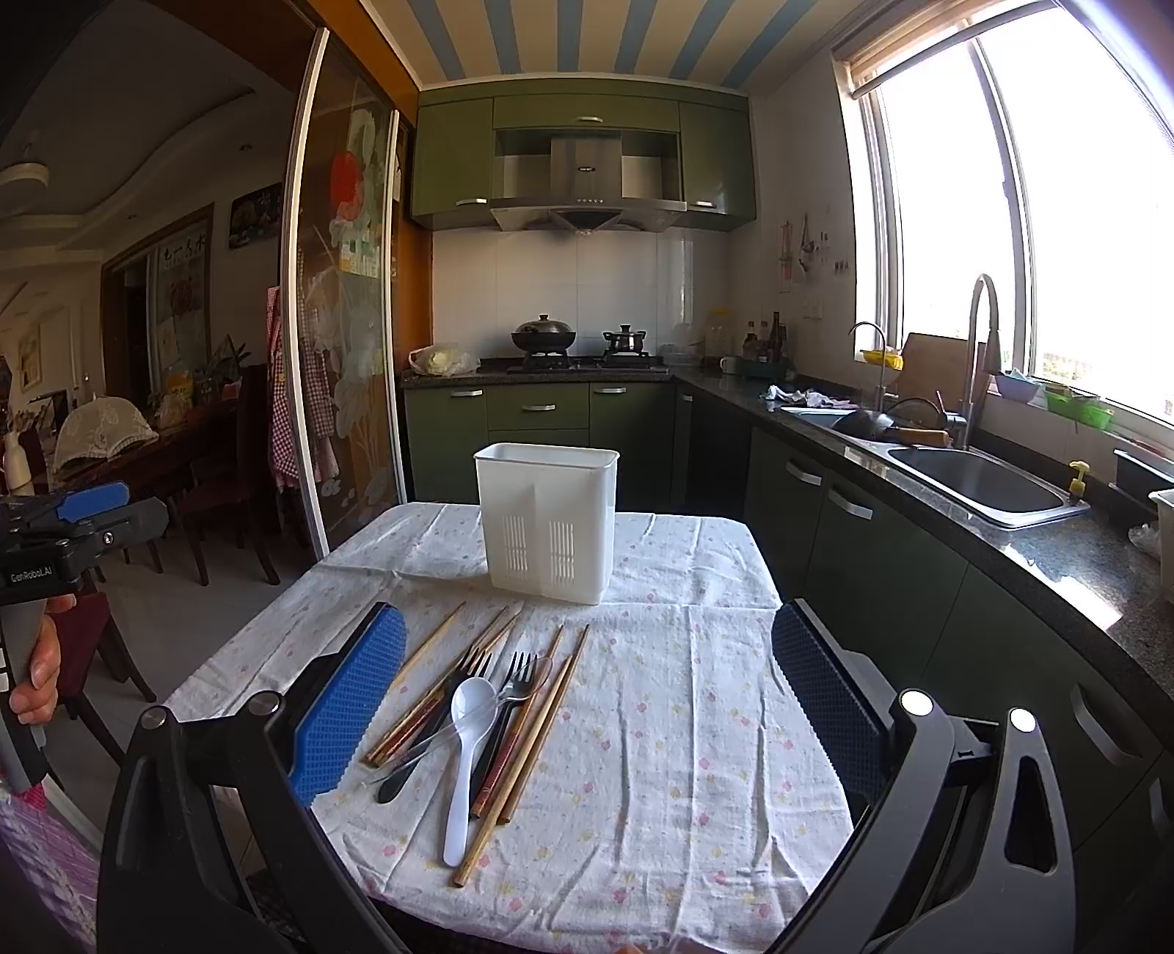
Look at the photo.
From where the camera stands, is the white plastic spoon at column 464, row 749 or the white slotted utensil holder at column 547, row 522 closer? Pretty sure it's the white plastic spoon.
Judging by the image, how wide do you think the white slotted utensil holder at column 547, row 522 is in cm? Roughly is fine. About 15 centimeters across.
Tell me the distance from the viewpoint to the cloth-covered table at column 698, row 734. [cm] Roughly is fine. I'd say 31 centimeters.
